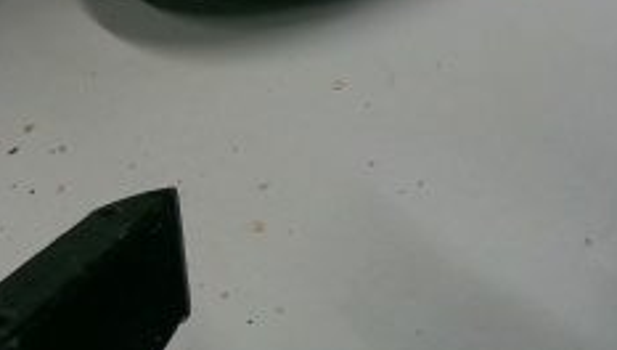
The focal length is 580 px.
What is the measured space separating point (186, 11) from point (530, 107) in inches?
5.55

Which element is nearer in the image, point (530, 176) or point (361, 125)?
point (530, 176)

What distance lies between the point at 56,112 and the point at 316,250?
0.122 metres

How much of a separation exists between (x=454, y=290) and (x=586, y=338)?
0.099ft

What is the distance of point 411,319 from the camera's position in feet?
0.422

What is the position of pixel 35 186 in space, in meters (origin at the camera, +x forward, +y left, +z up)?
(0.200, 0.085, -0.004)

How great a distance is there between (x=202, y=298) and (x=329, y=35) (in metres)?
0.094

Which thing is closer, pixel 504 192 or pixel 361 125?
pixel 504 192

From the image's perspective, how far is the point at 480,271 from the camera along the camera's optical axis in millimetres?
129

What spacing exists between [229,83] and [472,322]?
115 millimetres

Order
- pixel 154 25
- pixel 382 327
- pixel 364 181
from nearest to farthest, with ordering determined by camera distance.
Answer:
pixel 382 327, pixel 364 181, pixel 154 25

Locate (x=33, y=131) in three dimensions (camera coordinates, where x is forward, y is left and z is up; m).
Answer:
(0.218, 0.094, 0.015)

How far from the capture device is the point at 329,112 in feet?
0.570

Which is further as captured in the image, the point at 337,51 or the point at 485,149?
the point at 337,51

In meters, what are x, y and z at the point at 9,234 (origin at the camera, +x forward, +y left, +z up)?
(0.191, 0.089, -0.018)

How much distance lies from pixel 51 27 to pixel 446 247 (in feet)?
0.650

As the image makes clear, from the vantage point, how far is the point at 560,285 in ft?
0.394

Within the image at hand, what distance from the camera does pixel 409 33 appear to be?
182 millimetres

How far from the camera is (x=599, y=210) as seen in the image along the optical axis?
0.412ft

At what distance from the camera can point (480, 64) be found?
163 mm

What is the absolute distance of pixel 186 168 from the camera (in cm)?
18.1

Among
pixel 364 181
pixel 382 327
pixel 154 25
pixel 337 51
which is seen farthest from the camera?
pixel 154 25

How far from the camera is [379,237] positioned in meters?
0.144
